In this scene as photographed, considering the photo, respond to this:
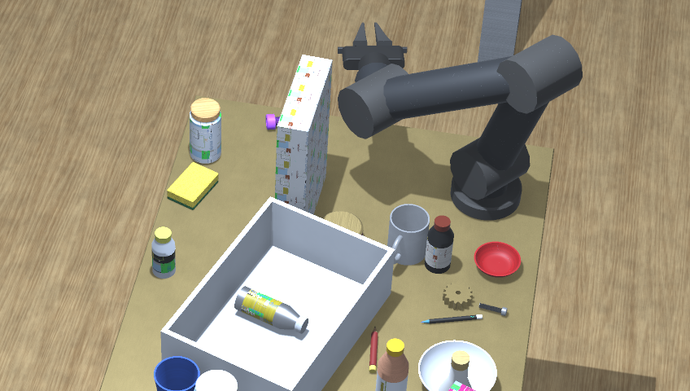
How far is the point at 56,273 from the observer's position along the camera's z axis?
4.94 metres

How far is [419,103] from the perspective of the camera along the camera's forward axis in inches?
143.29

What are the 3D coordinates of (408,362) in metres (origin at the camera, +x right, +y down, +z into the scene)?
(0.108, 0.287, 3.410)

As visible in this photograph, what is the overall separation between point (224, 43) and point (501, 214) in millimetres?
1928

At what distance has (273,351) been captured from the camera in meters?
3.57

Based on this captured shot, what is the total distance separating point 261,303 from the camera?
3.59 metres

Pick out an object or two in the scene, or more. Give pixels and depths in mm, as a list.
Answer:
- bottle [393, 368]: 3387 mm
- mug [408, 234]: 3675 mm

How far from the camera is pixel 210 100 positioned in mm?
3841

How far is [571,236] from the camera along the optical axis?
5.12 meters

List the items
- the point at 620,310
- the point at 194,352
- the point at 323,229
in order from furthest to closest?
the point at 620,310, the point at 323,229, the point at 194,352

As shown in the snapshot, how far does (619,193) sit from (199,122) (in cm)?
173.8

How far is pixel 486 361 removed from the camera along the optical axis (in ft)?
11.62

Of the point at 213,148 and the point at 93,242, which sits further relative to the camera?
the point at 93,242

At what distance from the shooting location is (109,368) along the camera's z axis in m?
3.53

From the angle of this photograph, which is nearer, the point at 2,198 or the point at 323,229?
the point at 323,229

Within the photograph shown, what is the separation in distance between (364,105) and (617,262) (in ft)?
5.20

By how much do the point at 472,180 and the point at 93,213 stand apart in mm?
1587

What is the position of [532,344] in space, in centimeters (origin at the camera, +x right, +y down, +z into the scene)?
(45.8, 36.2, 485.4)
